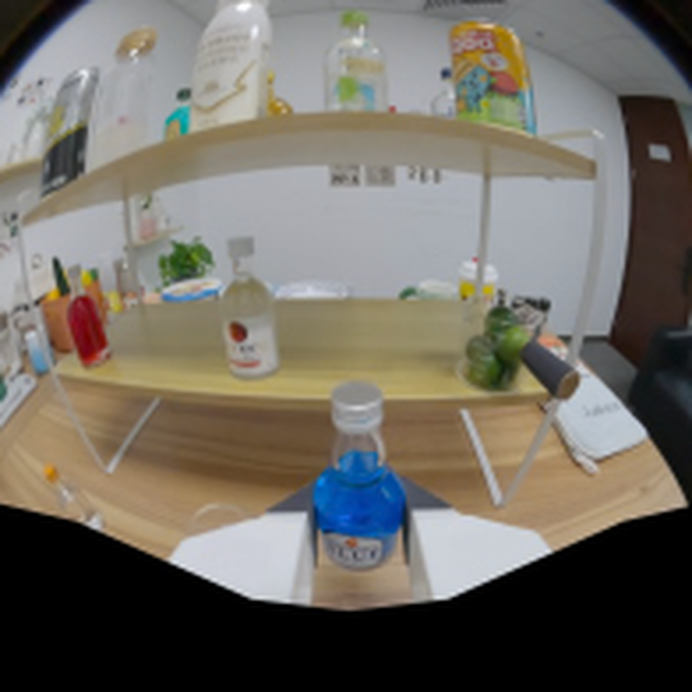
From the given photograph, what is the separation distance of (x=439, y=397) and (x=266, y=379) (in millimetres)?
122

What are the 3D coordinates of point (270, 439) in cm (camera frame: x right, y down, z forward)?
(-9.8, 12.1, 37.8)

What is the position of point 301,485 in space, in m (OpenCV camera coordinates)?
(-0.049, 0.154, 0.314)

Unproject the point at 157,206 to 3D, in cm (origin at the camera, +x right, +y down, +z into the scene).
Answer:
(-93.2, -67.4, 118.9)

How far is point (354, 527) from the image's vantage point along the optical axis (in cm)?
9.6

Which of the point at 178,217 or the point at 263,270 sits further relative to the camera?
the point at 263,270

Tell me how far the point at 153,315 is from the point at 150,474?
7.99 inches

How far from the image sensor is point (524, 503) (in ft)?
0.881

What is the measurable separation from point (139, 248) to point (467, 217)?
1.977 m

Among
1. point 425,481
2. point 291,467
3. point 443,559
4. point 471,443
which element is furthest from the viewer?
point 471,443

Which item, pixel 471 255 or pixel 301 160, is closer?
pixel 301 160

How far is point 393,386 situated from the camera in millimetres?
211

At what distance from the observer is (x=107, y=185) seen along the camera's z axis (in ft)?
0.518

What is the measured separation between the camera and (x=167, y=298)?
58.1 cm

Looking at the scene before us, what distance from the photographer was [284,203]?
5.949ft

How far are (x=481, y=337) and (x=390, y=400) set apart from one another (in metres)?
0.074

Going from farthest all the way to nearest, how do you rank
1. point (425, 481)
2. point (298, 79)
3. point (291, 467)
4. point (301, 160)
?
point (298, 79)
point (291, 467)
point (425, 481)
point (301, 160)

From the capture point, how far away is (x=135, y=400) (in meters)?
0.428

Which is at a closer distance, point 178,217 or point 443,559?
point 443,559

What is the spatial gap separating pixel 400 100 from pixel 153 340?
202.2 cm

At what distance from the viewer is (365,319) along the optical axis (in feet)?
1.038

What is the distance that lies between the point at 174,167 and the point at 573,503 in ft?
1.687

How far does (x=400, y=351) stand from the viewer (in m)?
0.255
